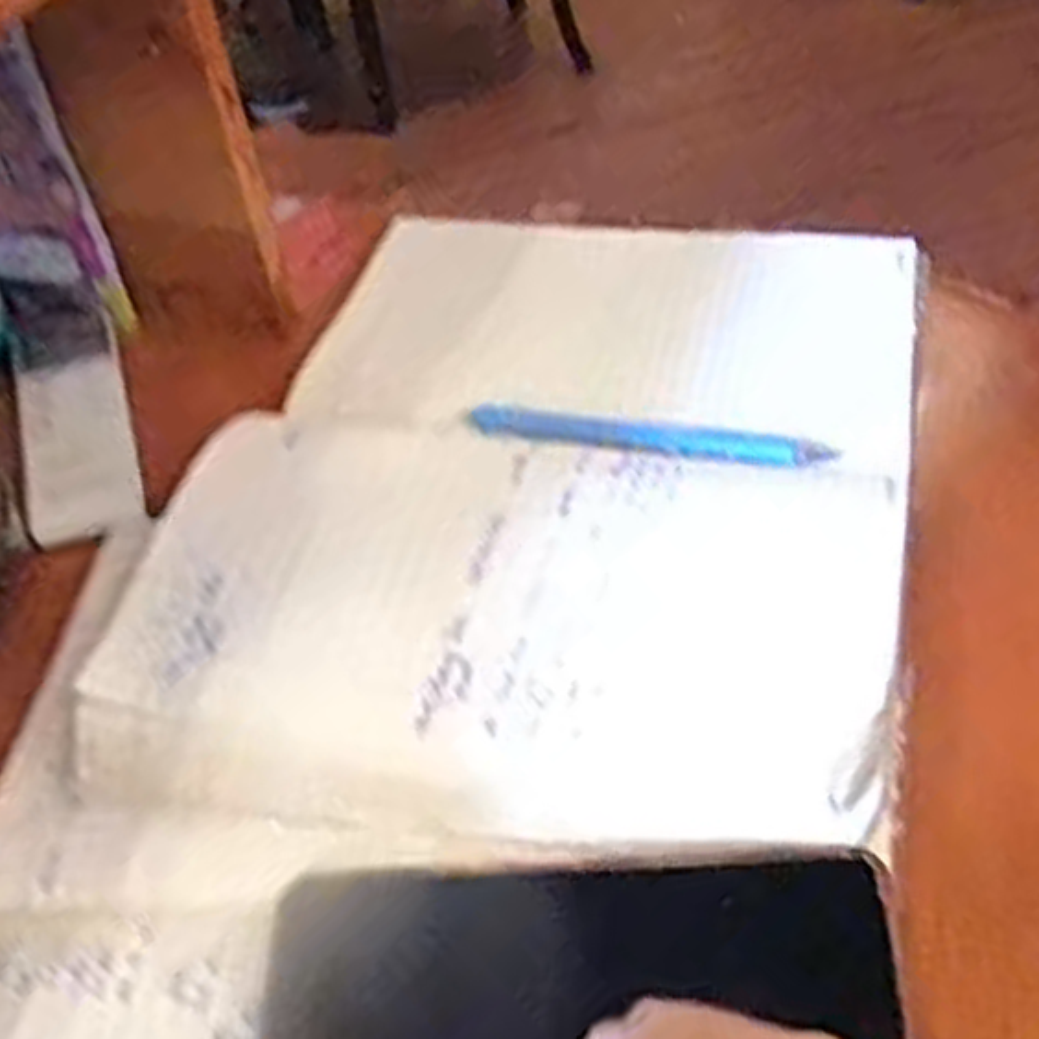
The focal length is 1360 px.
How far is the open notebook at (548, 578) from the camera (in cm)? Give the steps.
Endpoints: (74, 686), (893, 681)
Real span ≈ 30.6 cm
Span in pixels = √((893 - 74)² + (686 - 681)²) = 819 px
Depth = focal length · real span / span in pixels = 1360 · 30.6 / 819 = 50.8 cm
